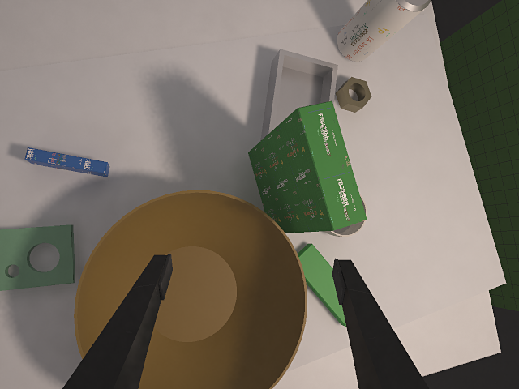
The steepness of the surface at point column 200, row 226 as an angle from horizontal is 48 degrees.
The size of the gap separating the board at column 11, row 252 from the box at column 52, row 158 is 6 centimeters.
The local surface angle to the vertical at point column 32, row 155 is 89 degrees.
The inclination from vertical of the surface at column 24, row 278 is 90 degrees.
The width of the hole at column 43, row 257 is 3 centimeters.
